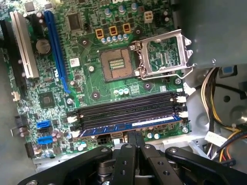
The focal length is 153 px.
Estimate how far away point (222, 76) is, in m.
0.22
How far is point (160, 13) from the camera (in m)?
0.20
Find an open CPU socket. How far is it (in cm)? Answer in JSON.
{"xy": [116, 64], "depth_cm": 21.2}
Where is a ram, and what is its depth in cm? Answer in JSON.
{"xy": [131, 126], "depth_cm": 19.6}
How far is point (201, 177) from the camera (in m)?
0.09
